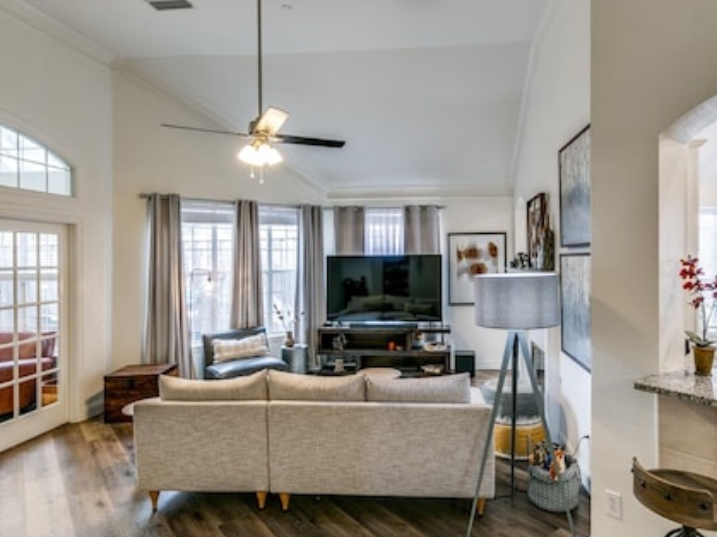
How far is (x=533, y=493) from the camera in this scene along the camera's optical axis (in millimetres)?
2620

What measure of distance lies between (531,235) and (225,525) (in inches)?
135

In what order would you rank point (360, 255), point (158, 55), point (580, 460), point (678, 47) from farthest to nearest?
point (360, 255) > point (158, 55) > point (580, 460) > point (678, 47)

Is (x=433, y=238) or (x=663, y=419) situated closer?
(x=663, y=419)

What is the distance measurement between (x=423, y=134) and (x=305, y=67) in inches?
63.9

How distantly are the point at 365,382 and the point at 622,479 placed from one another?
4.86 ft

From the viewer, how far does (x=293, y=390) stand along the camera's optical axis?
276 cm

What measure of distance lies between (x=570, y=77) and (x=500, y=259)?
3.60m

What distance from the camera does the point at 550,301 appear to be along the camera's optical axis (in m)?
2.29

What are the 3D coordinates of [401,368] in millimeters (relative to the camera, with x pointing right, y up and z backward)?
(604, -1305, -5543)

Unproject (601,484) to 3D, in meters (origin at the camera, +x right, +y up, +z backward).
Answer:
(1.25, -1.10, -2.06)

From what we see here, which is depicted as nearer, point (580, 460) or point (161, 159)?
point (580, 460)

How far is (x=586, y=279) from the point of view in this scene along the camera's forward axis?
246 cm

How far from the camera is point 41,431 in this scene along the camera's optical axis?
14.0 ft

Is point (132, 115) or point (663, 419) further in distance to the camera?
point (132, 115)

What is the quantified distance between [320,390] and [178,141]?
3909 mm

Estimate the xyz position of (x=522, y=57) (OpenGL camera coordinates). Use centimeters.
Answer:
(163, 208, -391)

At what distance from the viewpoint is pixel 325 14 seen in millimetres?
3532

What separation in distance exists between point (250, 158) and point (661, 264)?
2.64 metres

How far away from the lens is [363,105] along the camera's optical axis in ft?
16.0

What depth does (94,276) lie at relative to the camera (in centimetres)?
468

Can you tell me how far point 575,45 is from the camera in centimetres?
255

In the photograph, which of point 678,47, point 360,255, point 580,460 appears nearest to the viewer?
point 678,47
